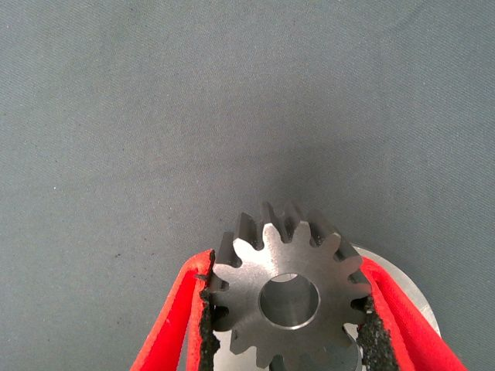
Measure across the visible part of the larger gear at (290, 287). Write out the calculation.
Actual size ≈ 3.7 cm
Edges: (213, 271), (355, 302)
Size in pixels = sqrt((355 - 213)^2 + (302 - 271)^2) = 145 px
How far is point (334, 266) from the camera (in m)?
0.074
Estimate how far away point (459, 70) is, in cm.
16.4
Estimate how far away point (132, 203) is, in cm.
16.9
